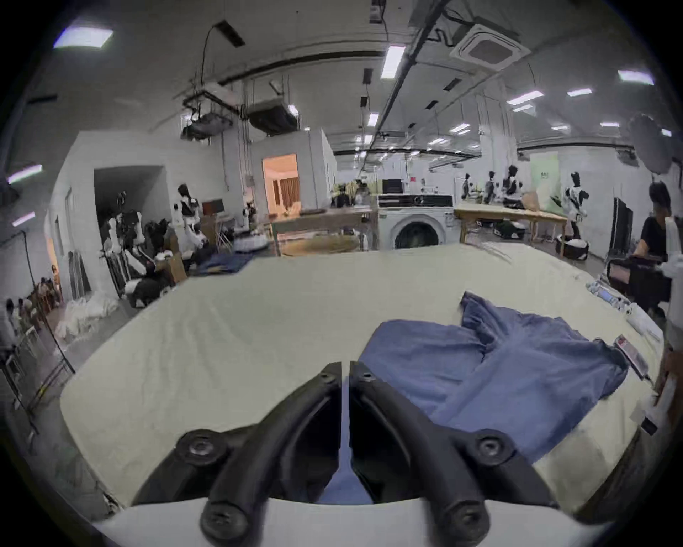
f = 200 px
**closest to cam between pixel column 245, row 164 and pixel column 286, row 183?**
pixel column 245, row 164

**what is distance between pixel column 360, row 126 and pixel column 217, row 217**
6.45 meters

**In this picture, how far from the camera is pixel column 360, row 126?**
6.77 meters

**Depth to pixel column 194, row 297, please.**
0.61 meters

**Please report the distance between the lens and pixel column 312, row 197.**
5.93 meters

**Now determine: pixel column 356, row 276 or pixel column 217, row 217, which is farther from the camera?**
pixel column 217, row 217

